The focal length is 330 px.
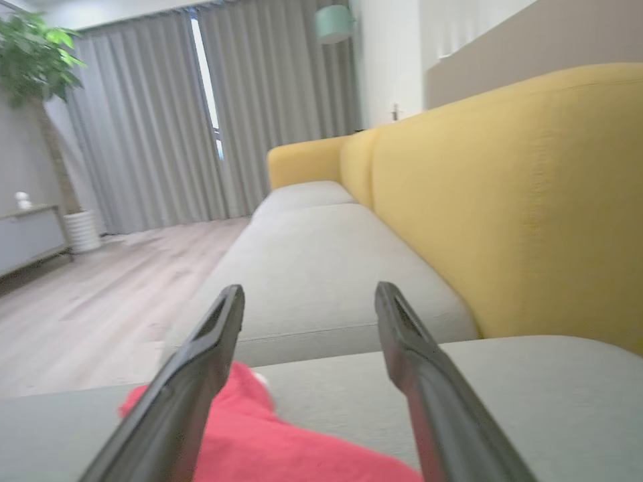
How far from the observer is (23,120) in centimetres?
272.8

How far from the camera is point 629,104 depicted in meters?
0.43

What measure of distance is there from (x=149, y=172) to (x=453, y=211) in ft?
11.84

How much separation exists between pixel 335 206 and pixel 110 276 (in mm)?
1659

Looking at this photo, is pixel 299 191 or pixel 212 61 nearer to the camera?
pixel 299 191

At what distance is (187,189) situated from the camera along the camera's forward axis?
3.58 m

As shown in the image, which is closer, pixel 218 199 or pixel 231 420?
pixel 231 420

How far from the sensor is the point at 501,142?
51.4 centimetres

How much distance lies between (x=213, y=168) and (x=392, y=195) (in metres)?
2.81

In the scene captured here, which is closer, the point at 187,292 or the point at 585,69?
the point at 585,69

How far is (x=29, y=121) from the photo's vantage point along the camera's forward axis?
109.95 inches

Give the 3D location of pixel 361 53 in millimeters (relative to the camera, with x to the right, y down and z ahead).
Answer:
(340, -1613, 2995)

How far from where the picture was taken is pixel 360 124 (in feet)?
11.45

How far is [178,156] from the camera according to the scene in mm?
3500

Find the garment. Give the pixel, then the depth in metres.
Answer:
(278, 448), 0.198 metres

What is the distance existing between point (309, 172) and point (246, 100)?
1268 mm

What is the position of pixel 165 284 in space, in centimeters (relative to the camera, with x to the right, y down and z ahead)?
(-89.3, 25.0, 183.0)

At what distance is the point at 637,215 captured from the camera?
1.479 feet
